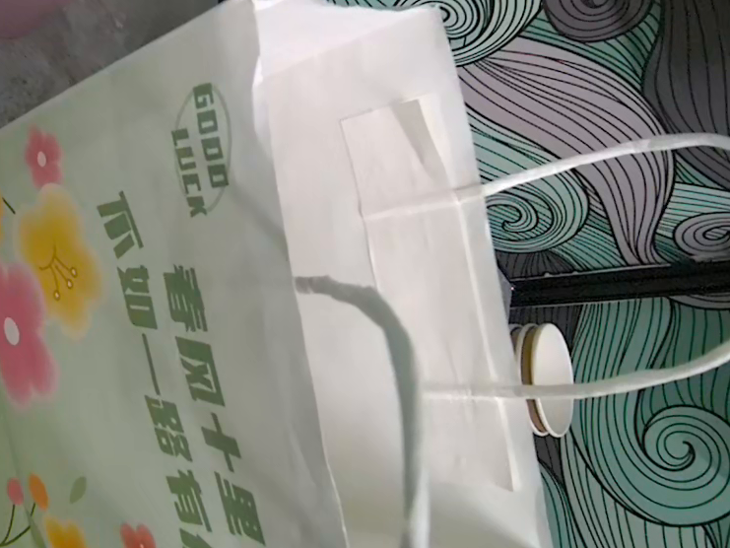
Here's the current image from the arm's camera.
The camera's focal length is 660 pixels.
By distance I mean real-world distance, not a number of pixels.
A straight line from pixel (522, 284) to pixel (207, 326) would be 37.9 inches long.
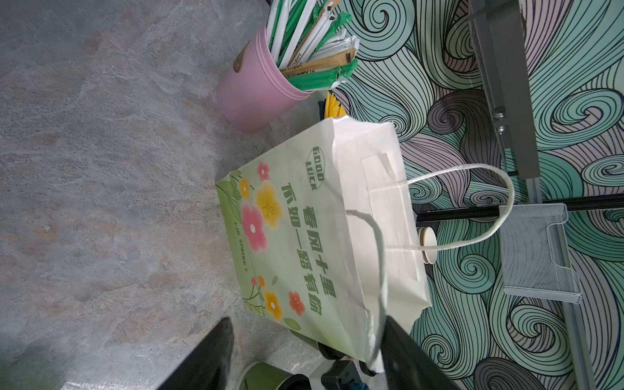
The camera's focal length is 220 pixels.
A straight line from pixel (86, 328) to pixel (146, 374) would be 3.5 inches long.
